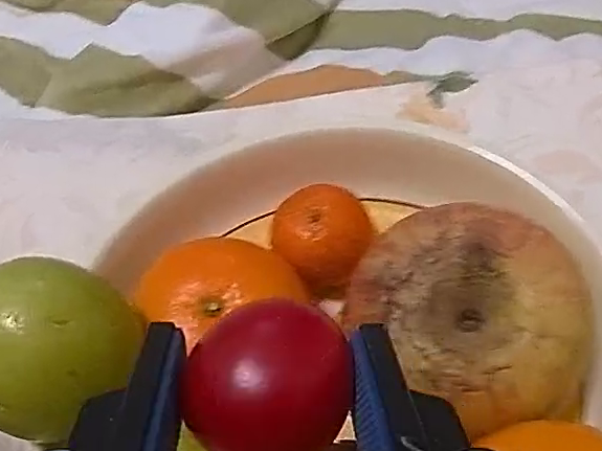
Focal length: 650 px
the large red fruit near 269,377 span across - 32 mm
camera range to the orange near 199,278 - 190 mm
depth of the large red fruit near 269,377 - 103 mm
